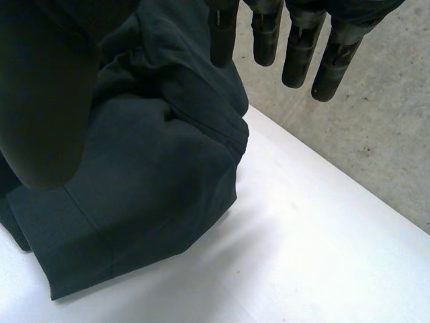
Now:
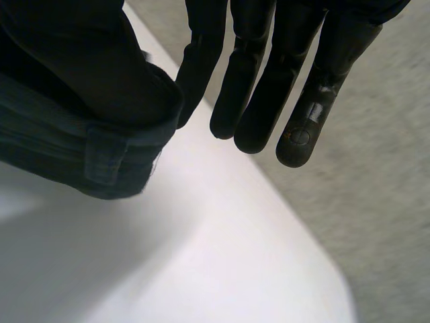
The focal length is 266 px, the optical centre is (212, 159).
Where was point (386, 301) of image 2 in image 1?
out of view
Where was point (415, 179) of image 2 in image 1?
out of view
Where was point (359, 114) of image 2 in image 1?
out of view
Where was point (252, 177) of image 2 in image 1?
[386, 215]
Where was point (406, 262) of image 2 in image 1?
out of view
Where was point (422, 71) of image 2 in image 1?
out of view
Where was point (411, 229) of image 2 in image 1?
out of view
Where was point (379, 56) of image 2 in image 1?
out of view
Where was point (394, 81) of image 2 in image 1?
out of view
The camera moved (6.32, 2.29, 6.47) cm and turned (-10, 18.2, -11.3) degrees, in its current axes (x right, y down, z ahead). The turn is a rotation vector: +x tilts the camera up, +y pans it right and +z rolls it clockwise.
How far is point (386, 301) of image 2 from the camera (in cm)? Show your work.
In image 1: out of view, so can't triangulate
Depth ≈ 60.4 cm
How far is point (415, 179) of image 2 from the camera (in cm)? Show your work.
In image 1: out of view, so can't triangulate
Depth ≈ 53.8 cm
